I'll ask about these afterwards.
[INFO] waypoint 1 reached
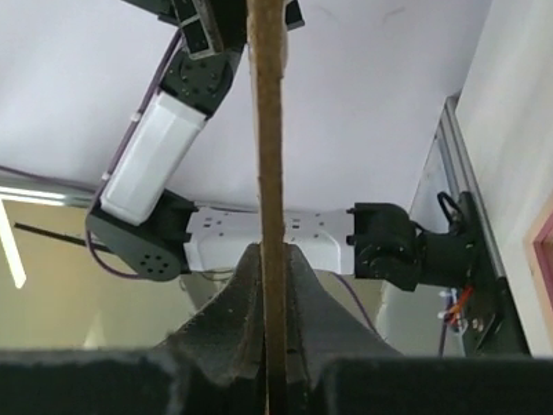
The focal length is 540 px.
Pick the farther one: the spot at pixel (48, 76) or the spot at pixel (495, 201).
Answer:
The spot at pixel (48, 76).
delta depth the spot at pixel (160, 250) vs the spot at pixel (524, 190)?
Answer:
8.1cm.
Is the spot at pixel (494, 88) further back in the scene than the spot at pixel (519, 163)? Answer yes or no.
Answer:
Yes.
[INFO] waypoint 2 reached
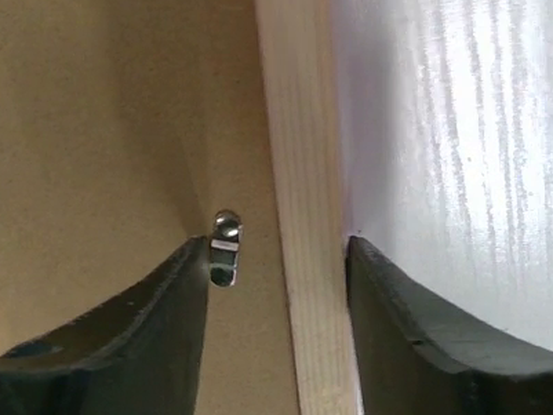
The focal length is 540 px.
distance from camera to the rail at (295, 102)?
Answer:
12.9cm.
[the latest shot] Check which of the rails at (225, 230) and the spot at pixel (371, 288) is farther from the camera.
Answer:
The rails at (225, 230).
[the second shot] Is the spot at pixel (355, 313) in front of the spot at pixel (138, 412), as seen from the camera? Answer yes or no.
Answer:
No.
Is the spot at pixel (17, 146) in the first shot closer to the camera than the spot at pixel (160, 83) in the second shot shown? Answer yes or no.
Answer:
No.
